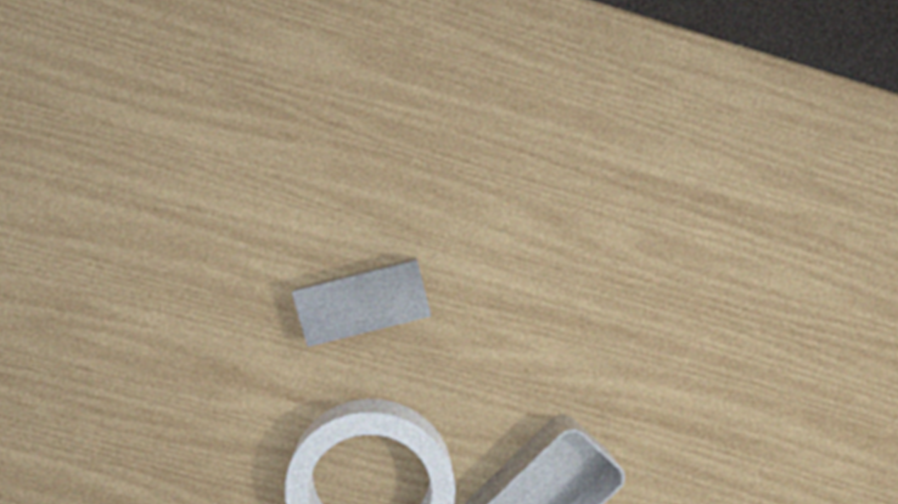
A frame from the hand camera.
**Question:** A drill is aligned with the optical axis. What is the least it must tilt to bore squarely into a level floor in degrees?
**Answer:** 8

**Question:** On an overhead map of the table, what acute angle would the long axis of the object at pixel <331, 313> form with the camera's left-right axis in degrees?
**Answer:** 14

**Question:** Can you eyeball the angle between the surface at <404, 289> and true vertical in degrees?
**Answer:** 90

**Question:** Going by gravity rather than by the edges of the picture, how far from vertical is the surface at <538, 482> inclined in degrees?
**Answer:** 90

